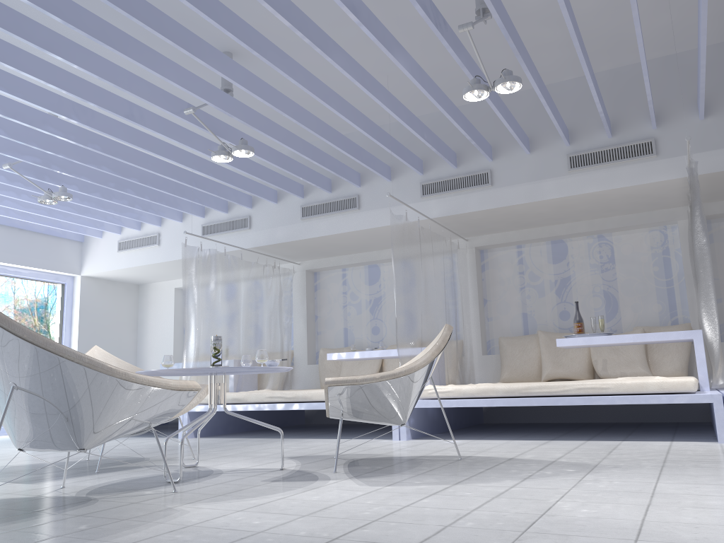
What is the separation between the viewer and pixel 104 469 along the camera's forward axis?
11.8 feet

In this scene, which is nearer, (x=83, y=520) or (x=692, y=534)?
(x=692, y=534)

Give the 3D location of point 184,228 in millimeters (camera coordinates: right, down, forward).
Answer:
(-2152, -518, 7590)

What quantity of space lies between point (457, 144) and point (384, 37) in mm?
2358

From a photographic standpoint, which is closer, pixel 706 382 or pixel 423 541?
pixel 423 541

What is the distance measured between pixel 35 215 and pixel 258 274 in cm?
279

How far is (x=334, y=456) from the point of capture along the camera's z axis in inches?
153

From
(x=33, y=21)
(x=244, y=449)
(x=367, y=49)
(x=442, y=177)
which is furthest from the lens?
(x=442, y=177)

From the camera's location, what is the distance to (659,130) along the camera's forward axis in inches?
206

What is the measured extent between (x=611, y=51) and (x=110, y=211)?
5.39 m

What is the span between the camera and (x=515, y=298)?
6796mm

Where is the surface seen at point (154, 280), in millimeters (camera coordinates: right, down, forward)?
(-2940, 125, 8884)

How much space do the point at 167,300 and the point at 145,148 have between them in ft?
13.1

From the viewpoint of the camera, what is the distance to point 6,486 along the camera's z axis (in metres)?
3.07

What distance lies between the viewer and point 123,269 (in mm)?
8010

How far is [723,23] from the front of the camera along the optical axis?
4.84 m

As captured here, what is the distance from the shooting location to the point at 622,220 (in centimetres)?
621

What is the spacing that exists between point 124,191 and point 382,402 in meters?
4.35

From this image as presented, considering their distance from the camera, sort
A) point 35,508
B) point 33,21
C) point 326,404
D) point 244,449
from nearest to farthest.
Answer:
point 35,508 < point 326,404 < point 33,21 < point 244,449

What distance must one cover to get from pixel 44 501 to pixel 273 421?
449 cm

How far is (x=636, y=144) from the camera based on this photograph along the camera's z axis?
530cm

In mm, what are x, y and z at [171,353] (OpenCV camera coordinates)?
(-2653, 1147, 8729)
